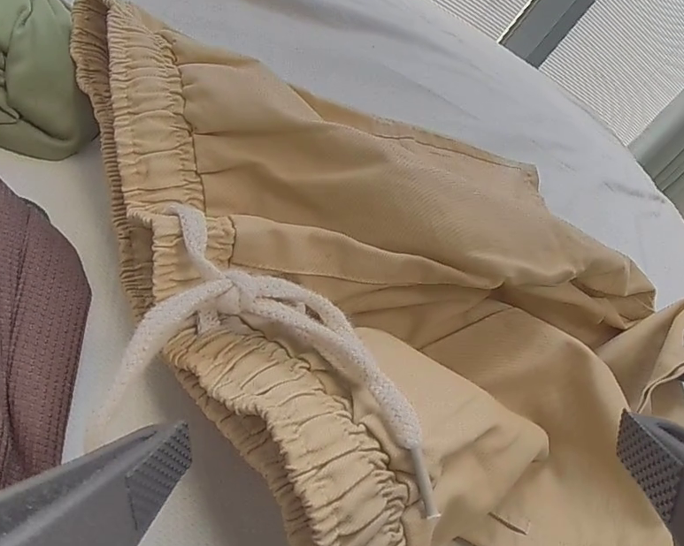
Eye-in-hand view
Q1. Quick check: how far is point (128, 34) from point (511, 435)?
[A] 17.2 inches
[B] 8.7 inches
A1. B

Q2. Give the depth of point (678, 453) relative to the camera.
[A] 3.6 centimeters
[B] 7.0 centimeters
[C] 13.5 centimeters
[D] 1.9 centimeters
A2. B

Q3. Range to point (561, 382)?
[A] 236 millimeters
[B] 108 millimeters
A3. A

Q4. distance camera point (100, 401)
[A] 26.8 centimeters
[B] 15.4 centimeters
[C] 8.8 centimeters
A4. B

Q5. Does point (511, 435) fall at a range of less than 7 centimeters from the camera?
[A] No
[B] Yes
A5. A

